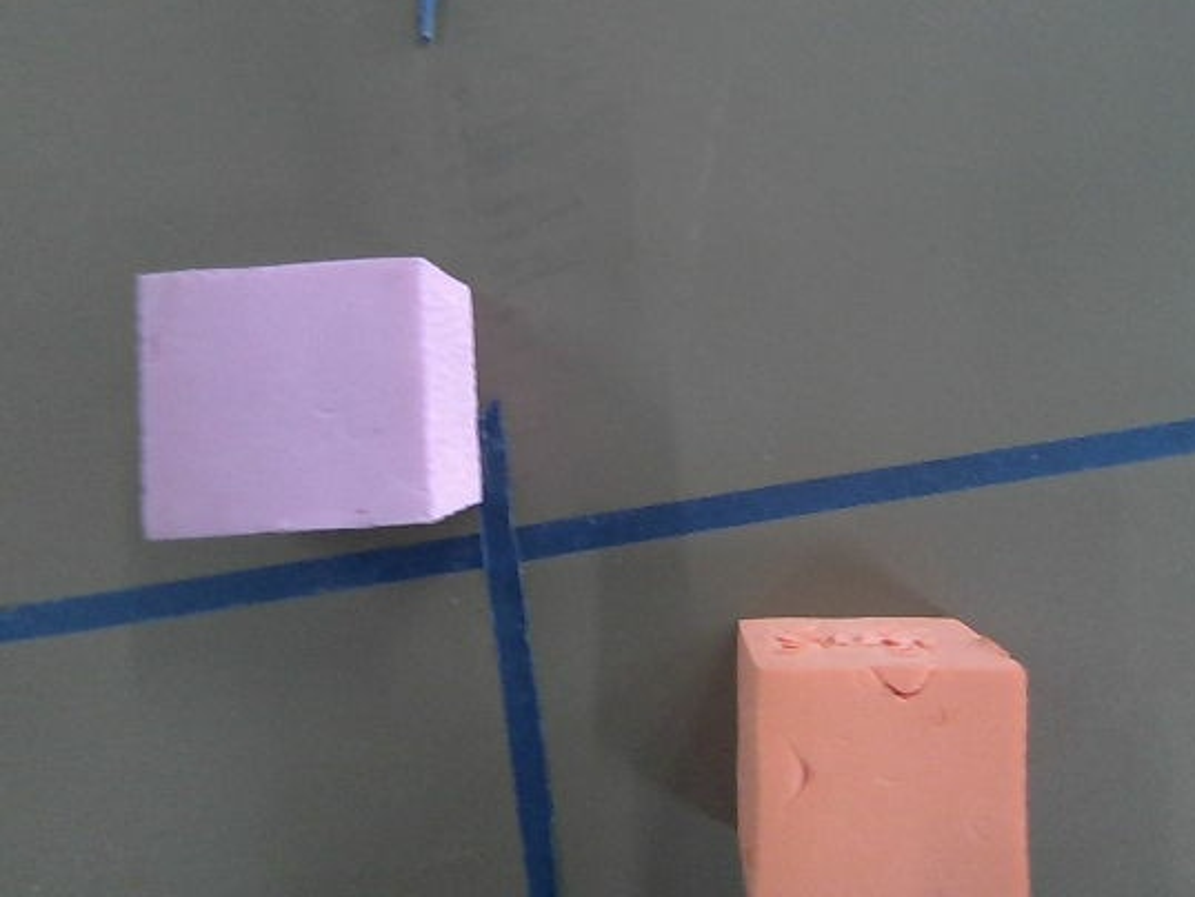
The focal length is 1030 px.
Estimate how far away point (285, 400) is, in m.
0.237
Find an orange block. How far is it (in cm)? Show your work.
Position in the image: (880, 764)
Edge pixels: (738, 757), (1025, 757)
Size in the image = 1025 - 738 = 287 px
True size ≈ 6.5 cm
Depth = focal length * true size / size in the image = 1030 * 6.5 / 287 = 23.3 cm
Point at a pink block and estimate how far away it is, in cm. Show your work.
Position in the image: (307, 402)
Edge pixels: (298, 265), (314, 527)
Size in the image = sqrt((314 - 298)^2 + (527 - 265)^2) = 262 px
True size ≈ 6.0 cm
Depth = focal length * true size / size in the image = 1030 * 6.0 / 262 = 23.6 cm
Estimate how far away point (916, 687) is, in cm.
23.4
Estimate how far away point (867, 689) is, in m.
0.233
